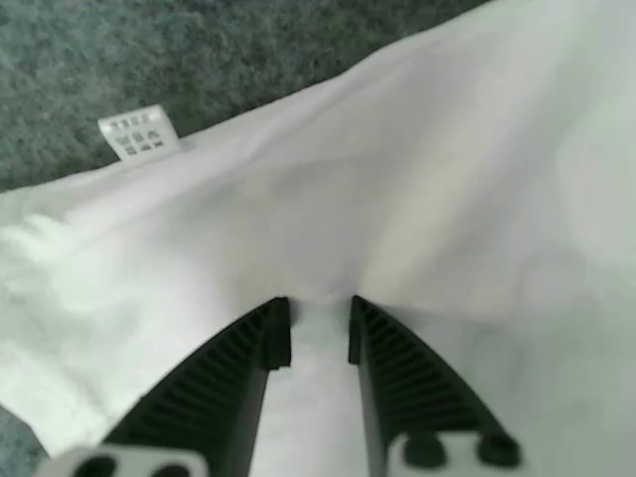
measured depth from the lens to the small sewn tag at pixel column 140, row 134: 0.133 m
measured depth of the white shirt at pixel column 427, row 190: 0.143 m
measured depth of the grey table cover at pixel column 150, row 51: 0.138 m
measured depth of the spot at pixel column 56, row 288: 0.144 m
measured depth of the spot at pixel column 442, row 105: 0.138 m
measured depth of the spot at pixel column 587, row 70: 0.130 m
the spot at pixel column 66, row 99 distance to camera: 0.141 m
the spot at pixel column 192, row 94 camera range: 0.141 m
